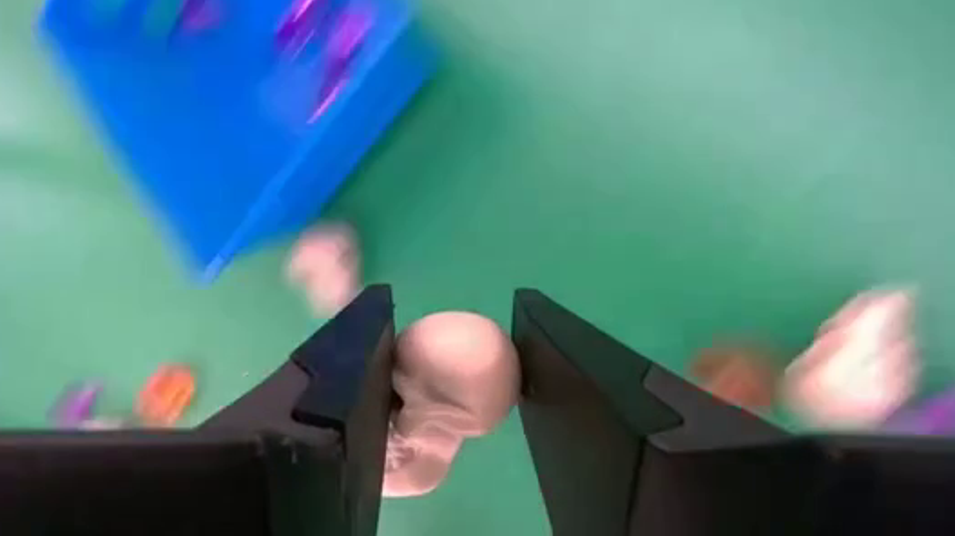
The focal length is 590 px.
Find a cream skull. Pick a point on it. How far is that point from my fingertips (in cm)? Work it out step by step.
Where the fingertips would meet: at (455, 312), depth: about 10.9 cm
Cream skull: at (455, 361), depth: about 8.9 cm
Forward = object depth - fingertip depth = 8.9 - 10.9 = -2.0 cm
Right of the fingertips: about -0.2 cm
Down from the fingertips: about 0.4 cm
Total distance = sqrt(forward^2 + right^2 + down^2) = sqrt((-2.0)^2 + (-0.2)^2 + 0.4^2) = 2.0 cm
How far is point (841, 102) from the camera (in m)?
0.153
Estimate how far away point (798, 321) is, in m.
0.160
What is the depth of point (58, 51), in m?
0.245
